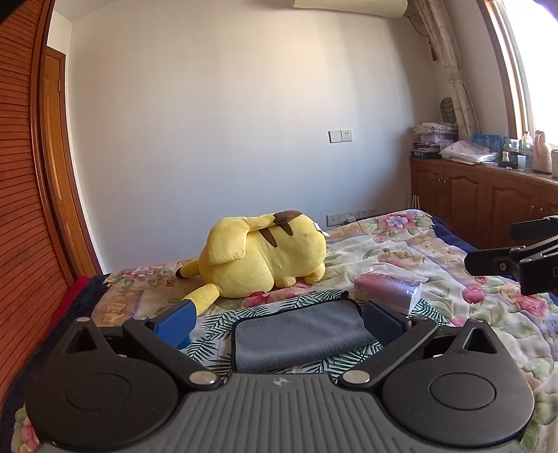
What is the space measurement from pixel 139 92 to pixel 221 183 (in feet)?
2.895

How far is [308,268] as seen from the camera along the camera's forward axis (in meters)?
0.762

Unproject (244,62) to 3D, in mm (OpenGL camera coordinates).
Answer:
(-247, 1173, -1397)

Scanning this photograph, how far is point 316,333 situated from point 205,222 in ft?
4.493

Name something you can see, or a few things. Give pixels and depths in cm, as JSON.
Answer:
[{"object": "gray towel", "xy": [298, 336], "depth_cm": 50.8}, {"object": "yellow plush toy", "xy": [259, 255], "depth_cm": 73.0}, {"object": "pink tissue pack", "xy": [386, 287], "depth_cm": 55.1}, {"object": "bed", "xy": [436, 265], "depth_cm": 72.3}, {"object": "wooden cabinet", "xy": [488, 205], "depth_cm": 111.0}]

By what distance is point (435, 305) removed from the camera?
0.557 m

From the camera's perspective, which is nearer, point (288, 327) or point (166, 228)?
point (288, 327)

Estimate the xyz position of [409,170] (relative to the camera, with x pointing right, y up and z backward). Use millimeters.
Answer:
(1007, 554, -1816)

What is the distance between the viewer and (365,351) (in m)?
0.448

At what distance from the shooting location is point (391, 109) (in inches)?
64.54

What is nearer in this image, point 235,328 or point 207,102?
point 235,328

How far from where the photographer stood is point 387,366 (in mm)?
64

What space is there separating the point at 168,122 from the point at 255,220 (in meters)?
1.196

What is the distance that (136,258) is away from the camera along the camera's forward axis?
1693 mm

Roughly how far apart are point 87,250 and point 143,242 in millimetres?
445

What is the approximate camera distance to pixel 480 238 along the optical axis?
48.35 inches

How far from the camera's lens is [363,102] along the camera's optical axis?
1.602 metres

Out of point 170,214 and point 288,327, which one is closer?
point 288,327
